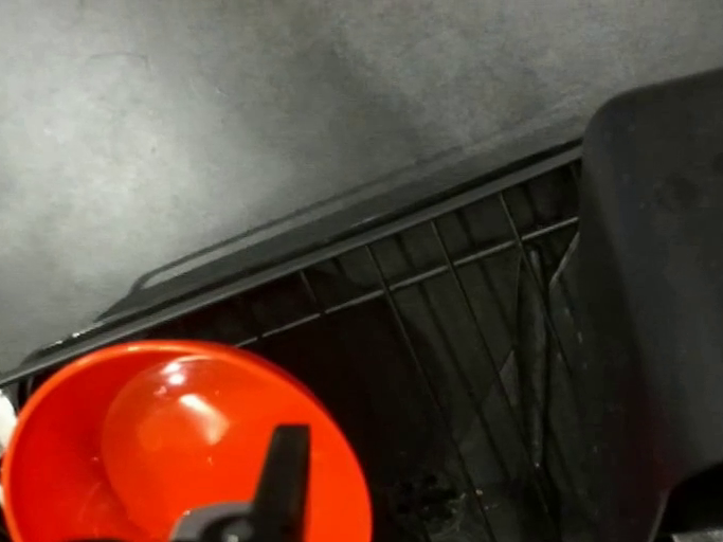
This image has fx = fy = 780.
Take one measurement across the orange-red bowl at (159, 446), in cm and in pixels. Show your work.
Actual span ≈ 13.1 cm
Edges: (5, 452), (357, 459)
Span in pixels = sqrt((357 - 5)^2 + (459 - 452)^2) = 352 px
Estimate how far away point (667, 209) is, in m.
0.160
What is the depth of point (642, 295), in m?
0.158
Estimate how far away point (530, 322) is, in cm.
33.0
